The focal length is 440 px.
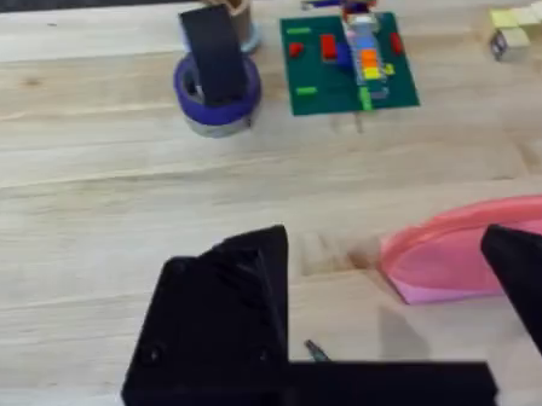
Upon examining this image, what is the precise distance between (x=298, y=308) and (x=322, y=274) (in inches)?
1.73

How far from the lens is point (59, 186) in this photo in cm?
50.4

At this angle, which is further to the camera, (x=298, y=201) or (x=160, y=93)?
(x=160, y=93)

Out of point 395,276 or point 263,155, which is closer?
point 395,276

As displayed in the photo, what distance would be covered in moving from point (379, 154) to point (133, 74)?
1.069ft

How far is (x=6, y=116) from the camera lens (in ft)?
1.782

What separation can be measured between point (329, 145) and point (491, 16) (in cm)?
29.0

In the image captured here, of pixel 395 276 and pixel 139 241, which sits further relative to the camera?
pixel 139 241

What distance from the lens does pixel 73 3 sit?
1.859m

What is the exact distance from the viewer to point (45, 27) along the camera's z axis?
603 millimetres

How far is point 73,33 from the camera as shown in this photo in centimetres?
60.0

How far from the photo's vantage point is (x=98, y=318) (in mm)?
444

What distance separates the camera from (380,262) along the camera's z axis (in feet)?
1.439

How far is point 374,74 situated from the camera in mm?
497

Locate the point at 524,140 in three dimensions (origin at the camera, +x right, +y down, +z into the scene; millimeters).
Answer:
(310, -76, 529)

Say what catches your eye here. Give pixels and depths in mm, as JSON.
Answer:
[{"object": "bag", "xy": [455, 253], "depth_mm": 397}]

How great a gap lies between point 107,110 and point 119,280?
0.217 metres

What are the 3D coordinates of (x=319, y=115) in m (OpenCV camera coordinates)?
(0.061, -0.108, 0.544)
